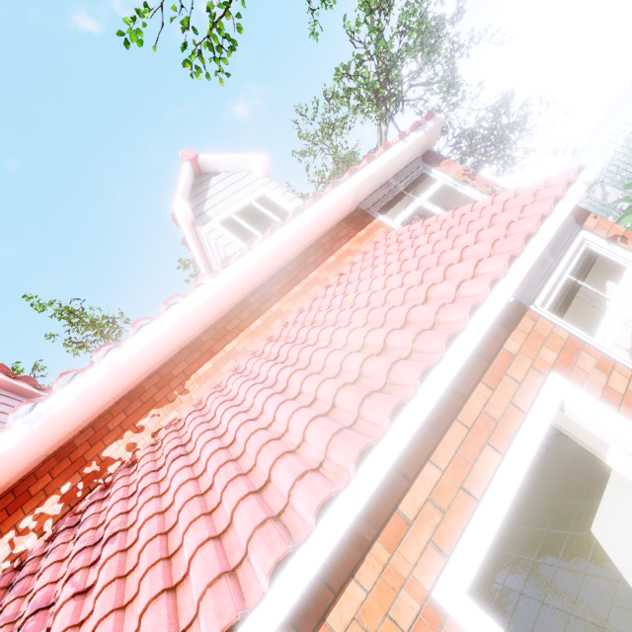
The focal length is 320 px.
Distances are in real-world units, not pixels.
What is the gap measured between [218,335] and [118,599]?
325cm

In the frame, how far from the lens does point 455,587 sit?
175cm

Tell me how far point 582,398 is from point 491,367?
635 mm

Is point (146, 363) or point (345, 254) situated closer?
point (146, 363)

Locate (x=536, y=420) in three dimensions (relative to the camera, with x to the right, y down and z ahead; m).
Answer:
(1.56, 0.73, 2.23)

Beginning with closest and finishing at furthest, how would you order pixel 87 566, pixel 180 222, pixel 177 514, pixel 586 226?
1. pixel 177 514
2. pixel 87 566
3. pixel 586 226
4. pixel 180 222

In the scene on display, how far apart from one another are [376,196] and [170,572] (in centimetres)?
652

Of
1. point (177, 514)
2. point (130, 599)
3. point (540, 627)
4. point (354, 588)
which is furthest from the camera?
point (540, 627)

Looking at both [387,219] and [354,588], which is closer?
[354,588]

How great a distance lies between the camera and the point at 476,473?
208cm

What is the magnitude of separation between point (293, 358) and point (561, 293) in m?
2.74

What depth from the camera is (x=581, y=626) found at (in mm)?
3494

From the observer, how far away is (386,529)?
1.91 m

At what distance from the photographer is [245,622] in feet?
4.84

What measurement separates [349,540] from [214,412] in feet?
7.24

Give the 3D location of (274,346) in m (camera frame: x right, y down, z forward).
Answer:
(-0.56, 0.40, 4.25)

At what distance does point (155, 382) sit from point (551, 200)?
5143mm

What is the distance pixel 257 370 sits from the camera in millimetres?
3916

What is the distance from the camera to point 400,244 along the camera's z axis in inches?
184

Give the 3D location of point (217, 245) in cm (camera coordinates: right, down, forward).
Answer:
(-183, -131, 588)

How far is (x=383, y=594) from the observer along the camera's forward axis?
176cm

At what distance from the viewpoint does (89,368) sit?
389cm

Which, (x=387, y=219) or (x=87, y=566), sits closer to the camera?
(x=87, y=566)
